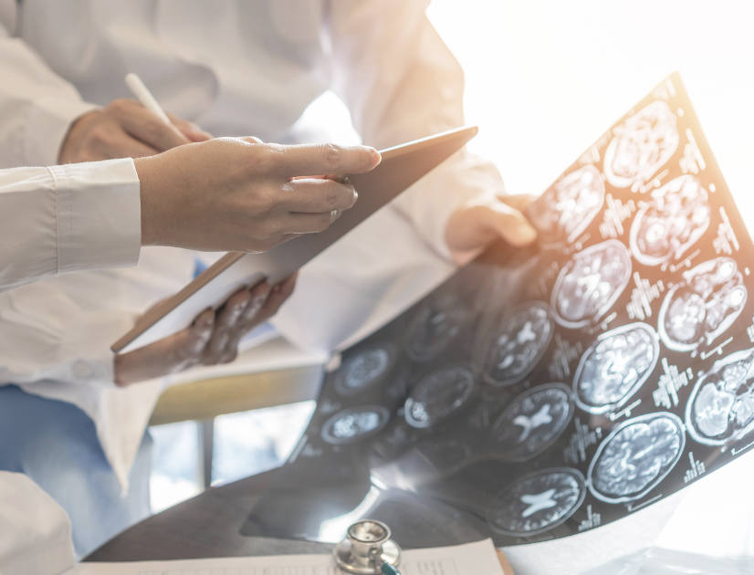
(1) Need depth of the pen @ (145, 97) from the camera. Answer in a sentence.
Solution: Relative to the camera, the pen @ (145, 97) sits at a depth of 856 millimeters.
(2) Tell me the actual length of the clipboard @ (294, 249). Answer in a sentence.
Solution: Along its longest axis, the clipboard @ (294, 249) measures 306 millimeters.
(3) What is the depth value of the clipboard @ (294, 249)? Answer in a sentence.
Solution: From where the picture was taken, the clipboard @ (294, 249) is about 786 millimeters away.
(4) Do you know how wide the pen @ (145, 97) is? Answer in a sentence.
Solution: The pen @ (145, 97) has a width of 11 millimeters.
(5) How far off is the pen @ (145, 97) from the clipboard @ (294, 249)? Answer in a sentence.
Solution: The clipboard @ (294, 249) and the pen @ (145, 97) sit about 188 millimeters from each other.
